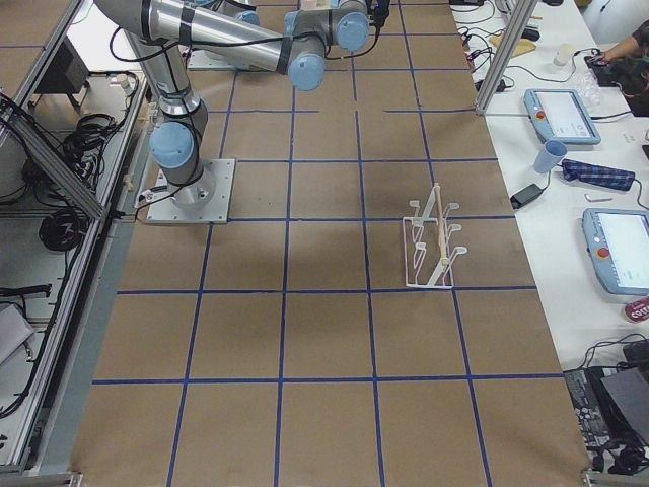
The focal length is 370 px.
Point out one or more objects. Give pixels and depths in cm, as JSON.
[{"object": "blue cup on desk", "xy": [552, 152], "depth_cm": 130.4}, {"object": "white dish rack", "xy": [431, 257], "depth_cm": 110.7}, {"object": "aluminium frame post", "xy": [517, 22], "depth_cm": 110.7}, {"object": "folded blue plaid umbrella", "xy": [603, 176], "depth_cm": 130.7}]
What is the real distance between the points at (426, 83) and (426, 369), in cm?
110.7
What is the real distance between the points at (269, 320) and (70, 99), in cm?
227.0
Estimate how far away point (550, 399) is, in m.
0.92
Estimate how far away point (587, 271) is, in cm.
116.4
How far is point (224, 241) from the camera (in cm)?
114.3
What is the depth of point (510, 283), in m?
1.06
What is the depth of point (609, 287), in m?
1.12
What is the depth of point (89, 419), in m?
0.90
